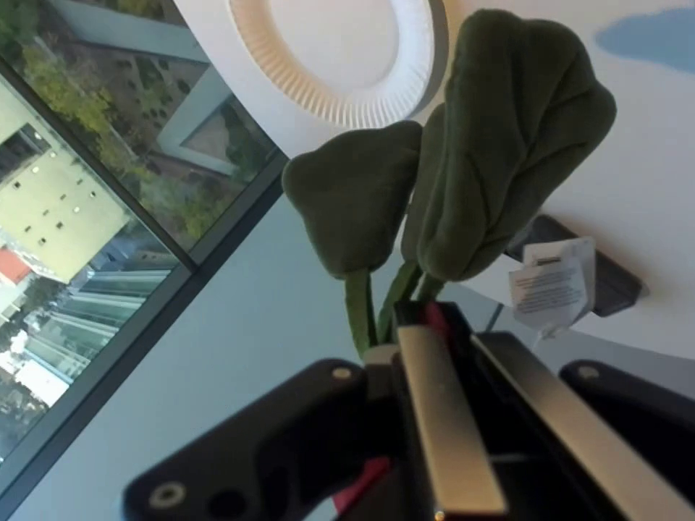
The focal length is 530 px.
Not the pixel distance, the real one: how far is the spot at x=643, y=126 from the spot at x=653, y=26? No need to be exact. -> 0.08 m
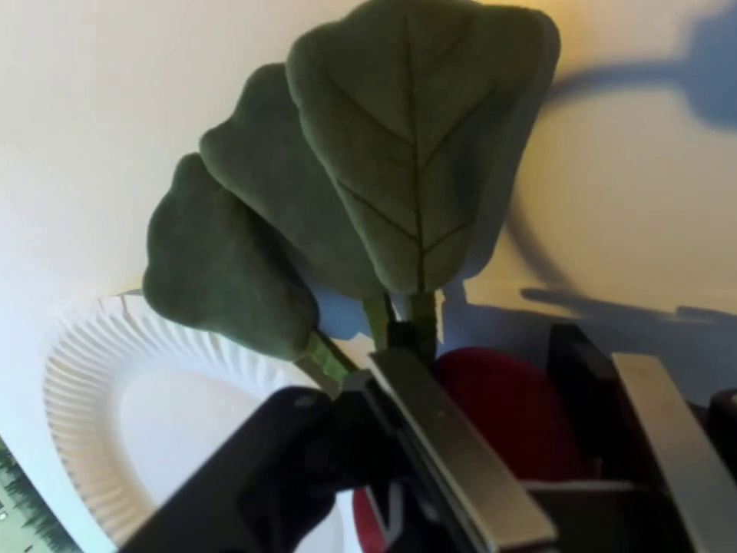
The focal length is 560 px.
Not the pixel distance, the real one: how far is the spot at x=484, y=111 from the spot at x=472, y=280? No need to be exact. -> 0.06 m
